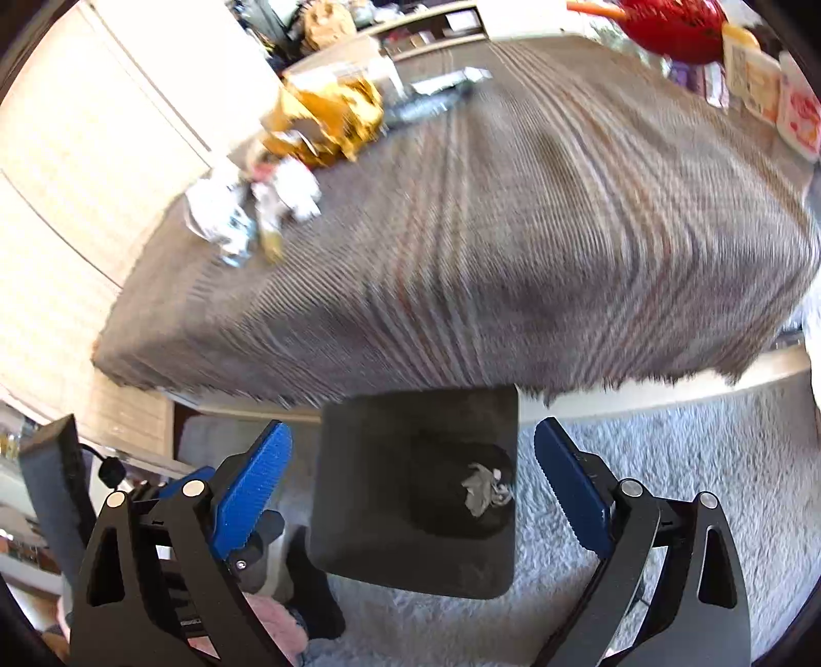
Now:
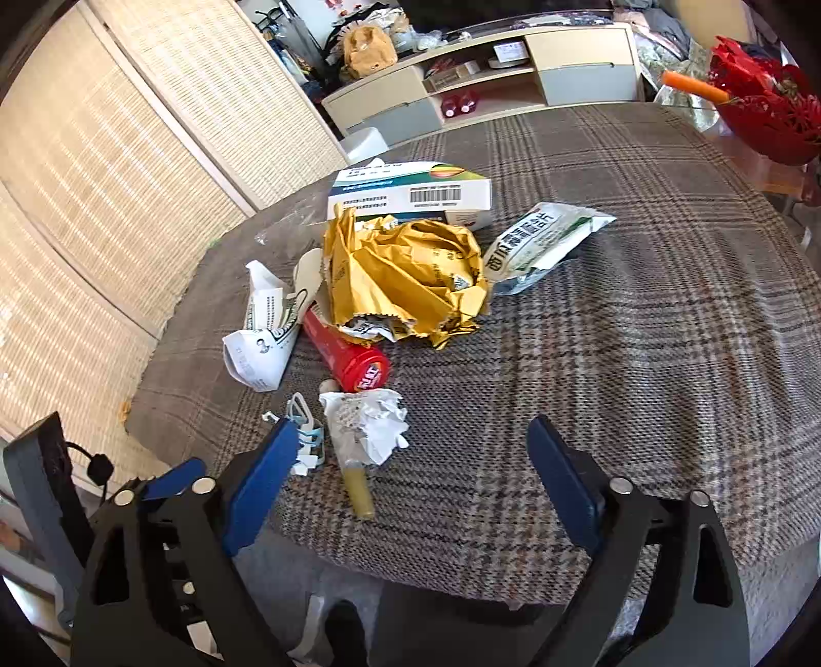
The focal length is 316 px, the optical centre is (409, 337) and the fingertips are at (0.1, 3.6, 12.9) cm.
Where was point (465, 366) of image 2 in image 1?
[367, 160]
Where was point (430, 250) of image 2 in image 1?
[339, 87]
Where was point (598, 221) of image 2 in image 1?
[474, 74]
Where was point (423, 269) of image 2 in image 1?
[334, 97]
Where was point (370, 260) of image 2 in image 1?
[299, 94]
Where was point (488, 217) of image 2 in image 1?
[391, 83]
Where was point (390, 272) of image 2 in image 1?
[312, 98]
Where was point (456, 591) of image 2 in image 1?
[348, 285]
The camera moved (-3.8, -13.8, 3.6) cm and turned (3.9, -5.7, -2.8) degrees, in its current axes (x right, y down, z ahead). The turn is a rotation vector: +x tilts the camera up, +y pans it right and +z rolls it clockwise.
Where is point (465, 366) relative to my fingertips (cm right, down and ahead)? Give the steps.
In image 1: (367, 160)
Lens distortion: too large to triangulate
Estimated depth ≈ 18.8 cm
Right of the camera = (x − centre x) × depth ÷ focal length = (465 − 409) × 18.8 ÷ 316 = 3.3 cm
Down from the camera = (y − centre y) × depth ÷ focal length = (366 − 337) × 18.8 ÷ 316 = 1.7 cm
Offset = (right, down, depth) − fingertips = (3.3, 1.7, 18.8) − (0.1, 3.6, 12.9) = (3.2, -1.9, 5.9) cm
Is that point where the fingertips would close? no
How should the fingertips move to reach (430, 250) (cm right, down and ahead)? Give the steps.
In image 1: (339, 87)
Lens distortion: too large to triangulate
Estimated depth ≈ 16.7 cm
Right of the camera ≈ 1.1 cm
Down from the camera ≈ -4.8 cm
Offset = (right, down, depth) − fingertips = (1.1, -4.8, 16.7) − (0.1, 3.6, 12.9) = (1.0, -8.4, 3.8) cm
Is that point where the fingertips would close? no
